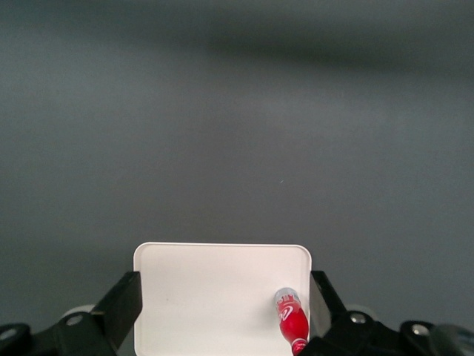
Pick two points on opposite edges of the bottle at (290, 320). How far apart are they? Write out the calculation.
True size ≈ 4.5 cm
Endpoints: (280, 325), (304, 316)
Size in the image = sqrt((304 - 280)^2 + (325 - 316)^2) = 26 px
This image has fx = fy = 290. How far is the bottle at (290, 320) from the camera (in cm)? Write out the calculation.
Depth = focal length * true size / size in the image = 290 * 4.5 / 26 = 50.2 cm
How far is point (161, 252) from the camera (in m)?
0.610
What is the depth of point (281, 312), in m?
0.523
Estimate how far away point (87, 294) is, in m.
0.612
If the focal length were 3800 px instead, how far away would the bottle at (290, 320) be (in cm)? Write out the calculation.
Depth = focal length * true size / size in the image = 3800 * 4.5 / 26 = 657.7 cm
